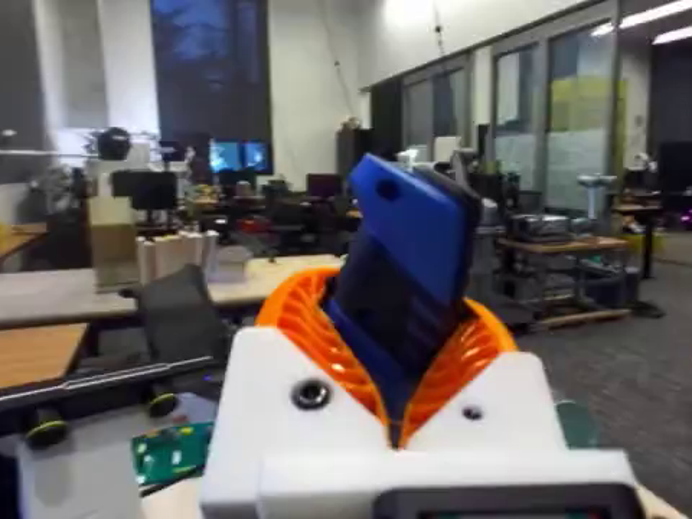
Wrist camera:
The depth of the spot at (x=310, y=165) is 25.3 feet.
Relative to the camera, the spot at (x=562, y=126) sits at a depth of 20.1 feet.
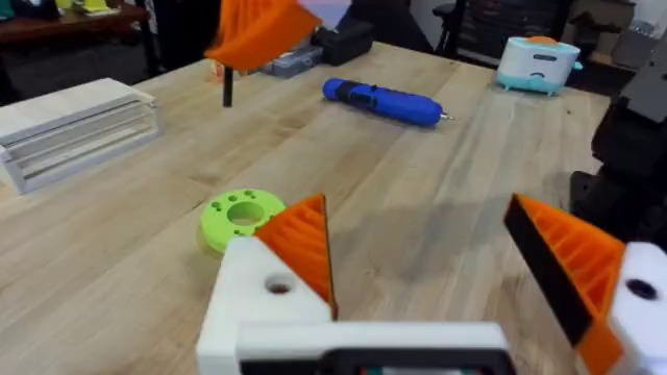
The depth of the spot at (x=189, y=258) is 1.2 feet.
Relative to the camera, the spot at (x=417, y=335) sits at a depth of 0.3 feet.
